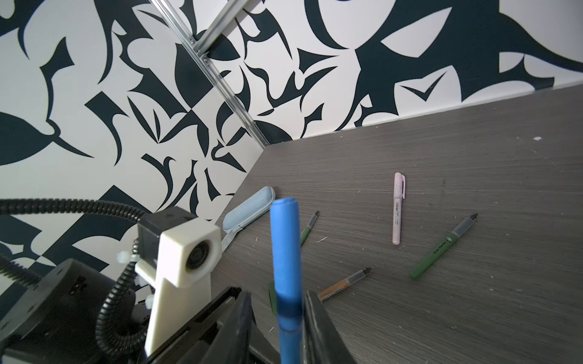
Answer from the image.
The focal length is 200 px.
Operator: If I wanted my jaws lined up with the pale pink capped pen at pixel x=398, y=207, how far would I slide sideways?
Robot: Maybe 199 mm to the right.
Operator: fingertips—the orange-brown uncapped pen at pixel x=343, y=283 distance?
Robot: About 269 mm.
